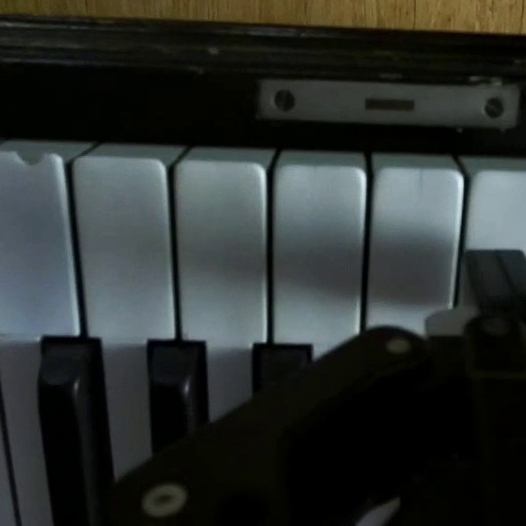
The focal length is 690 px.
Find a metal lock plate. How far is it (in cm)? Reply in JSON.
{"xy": [387, 106], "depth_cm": 18.1}
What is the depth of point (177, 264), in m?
0.172
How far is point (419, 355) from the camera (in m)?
0.119
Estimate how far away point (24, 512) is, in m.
0.193
